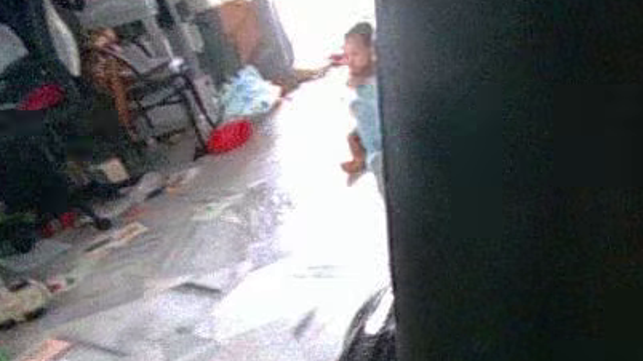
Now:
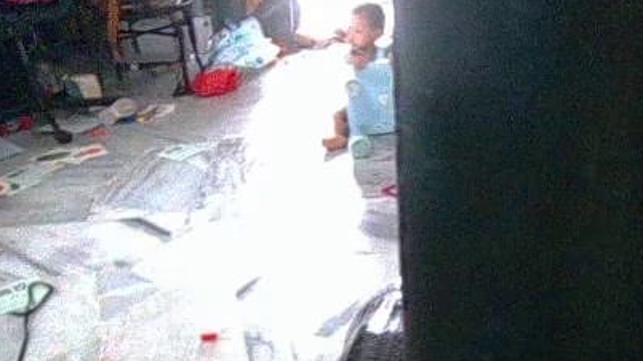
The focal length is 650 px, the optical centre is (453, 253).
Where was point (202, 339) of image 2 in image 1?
out of view
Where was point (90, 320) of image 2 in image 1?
out of view
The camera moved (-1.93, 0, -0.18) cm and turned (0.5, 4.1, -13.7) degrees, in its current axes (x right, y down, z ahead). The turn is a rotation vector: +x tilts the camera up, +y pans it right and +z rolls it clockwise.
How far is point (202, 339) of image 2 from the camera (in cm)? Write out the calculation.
Same point in image 1: out of view, so can't triangulate
Estimated depth ≈ 147.4 cm
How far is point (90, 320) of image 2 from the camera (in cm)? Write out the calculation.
Same point in image 1: out of view, so can't triangulate
Estimated depth ≈ 152.8 cm
